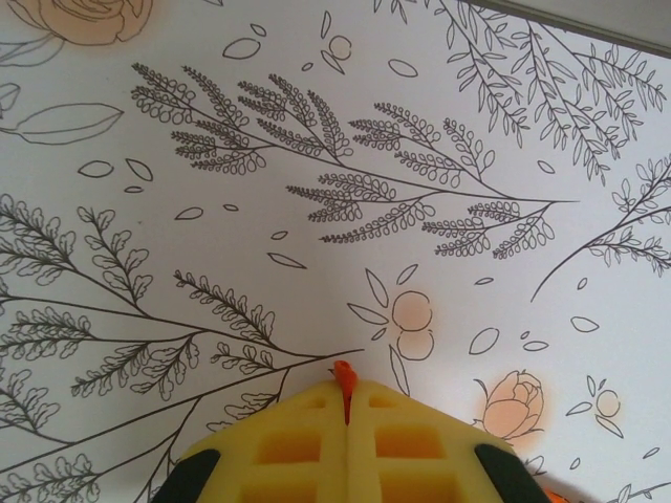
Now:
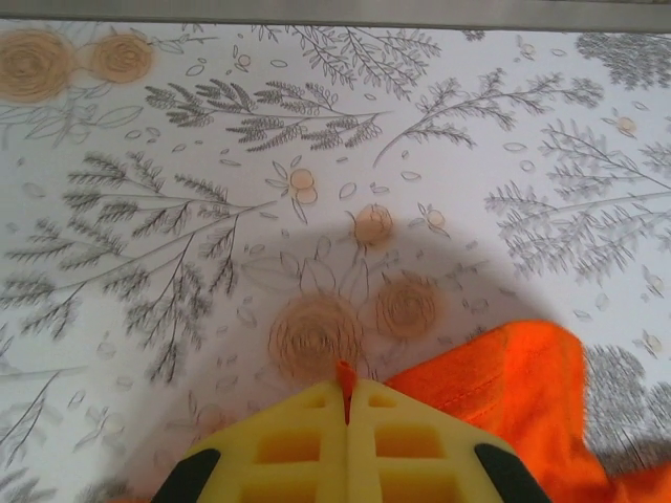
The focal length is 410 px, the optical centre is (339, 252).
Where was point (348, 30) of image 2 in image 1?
[530, 29]
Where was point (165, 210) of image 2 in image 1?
[146, 345]
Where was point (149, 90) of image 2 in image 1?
[141, 75]
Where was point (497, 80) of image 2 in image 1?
out of view
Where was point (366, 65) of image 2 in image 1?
[549, 104]
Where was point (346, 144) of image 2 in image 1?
[495, 252]
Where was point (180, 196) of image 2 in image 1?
[181, 319]
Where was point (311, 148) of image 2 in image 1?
[437, 252]
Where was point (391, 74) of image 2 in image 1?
[585, 131]
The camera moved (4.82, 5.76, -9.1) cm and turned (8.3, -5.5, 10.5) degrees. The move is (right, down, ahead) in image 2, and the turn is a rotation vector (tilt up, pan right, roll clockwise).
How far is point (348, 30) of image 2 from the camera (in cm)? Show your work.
Same point in image 1: (530, 29)
Lens distortion: small
Corrected for the turn = (530, 29) rotated by (-8.3, 5.5, -10.5) degrees = (526, 60)
Shift in x = 526 - 348 = 178 px
Pixels from centre = 526 - 339 = 187 px
Depth = (focal length * move right - pixels from centre * move ahead) / shift = (410 * 4.82 - 187 * (-9.1)) / 178 = (1976.2 - (-1701.7)) / 178 = 3677.9 / 178 = 20.7 cm
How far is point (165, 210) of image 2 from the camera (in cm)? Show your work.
Same point in image 1: (146, 345)
Lens distortion: small
Corrected for the turn = (146, 345) rotated by (-8.3, 5.5, -10.5) degrees = (209, 436)
Shift in y = 436 - 210 = 226 px
Pixels from centre = 436 - 252 = 184 px
Depth = (focal length * move down - pixels from centre * move ahead) / shift = (410 * 5.76 - 184 * (-9.1)) / 226 = (2361.6 - (-1674.4)) / 226 = 4036 / 226 = 17.9 cm
